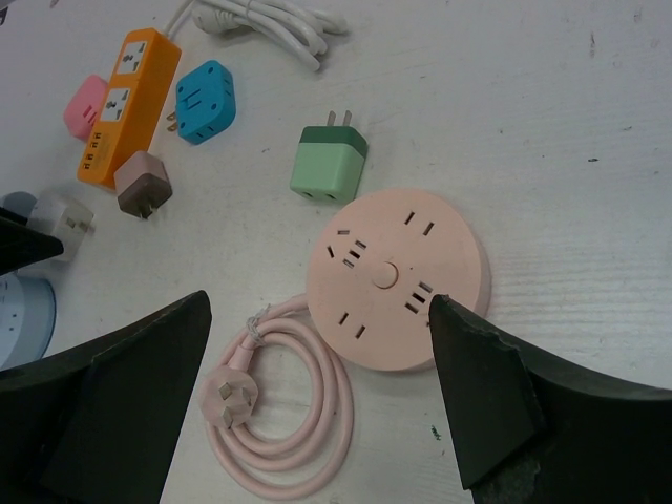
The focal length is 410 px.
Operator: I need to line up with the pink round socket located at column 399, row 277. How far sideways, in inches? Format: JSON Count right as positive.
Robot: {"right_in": 1.6}
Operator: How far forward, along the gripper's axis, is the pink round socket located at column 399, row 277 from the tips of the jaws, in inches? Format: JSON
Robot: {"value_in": 1.9}
